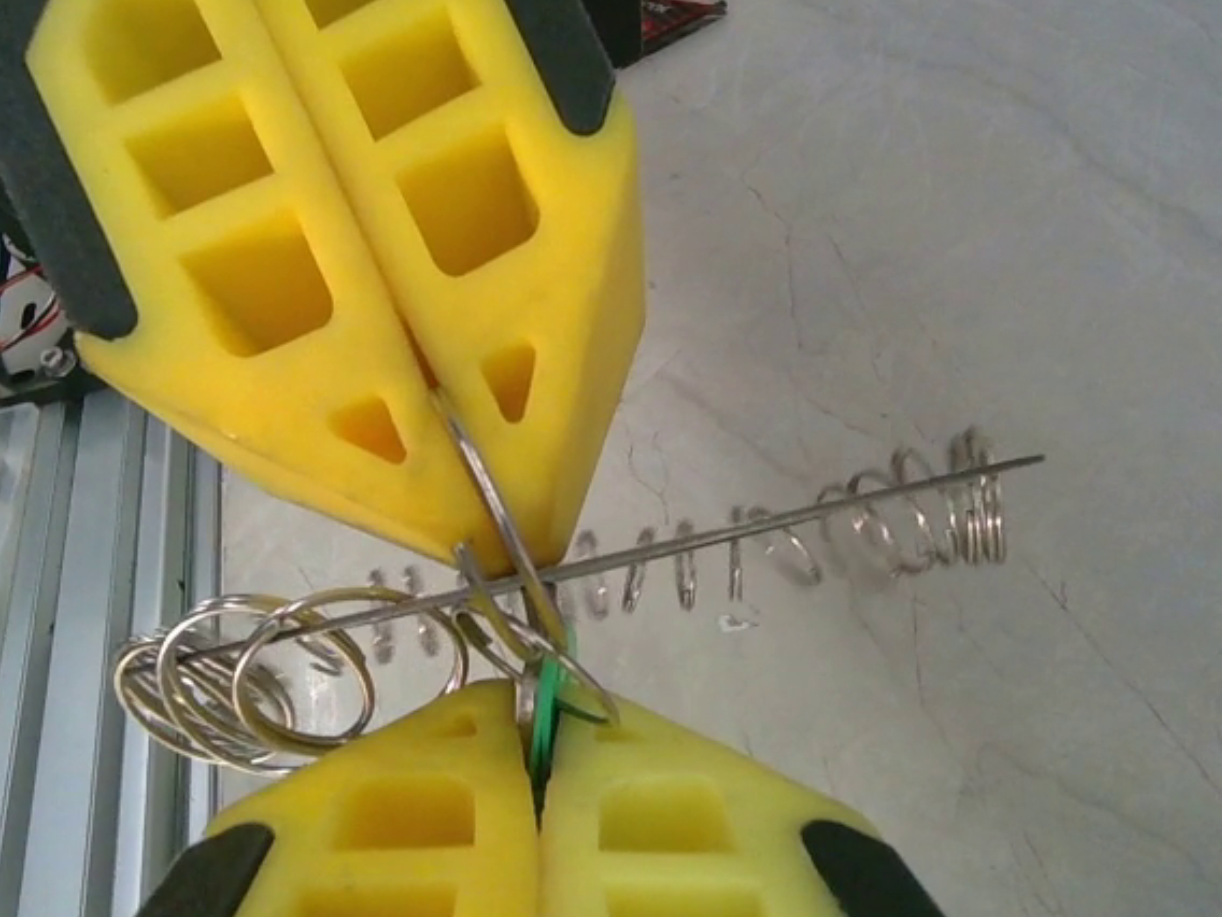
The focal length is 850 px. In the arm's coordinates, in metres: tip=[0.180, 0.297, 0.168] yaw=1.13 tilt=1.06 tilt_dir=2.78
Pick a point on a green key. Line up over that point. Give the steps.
Green key: pixel (549, 700)
Where the gripper would land: (616, 881)
Error right in the picture ≈ 0.003 m
Error up in the picture ≈ 0.000 m
Picture right, in the arm's axes = (cos(yaw), sin(yaw)) = (cos(1.13), sin(1.13)) = (0.427, 0.904)
Picture up, in the arm's axes = (-sin(yaw), cos(yaw)) = (-0.904, 0.427)
Move = error right * picture right + error up * picture up = 0.003 * (0.427, 0.904) + 0.000 * (-0.904, 0.427) = (0.001, 0.003) m
New position = tip + move = (0.180, 0.297) + (0.001, 0.003) = (0.181, 0.300) m
Length of the move = sqrt(0.001^2 + 0.003^2) = 0.003 m
Lined up to begin with (within 0.02 m)? 0.003 < 0.02, so yes
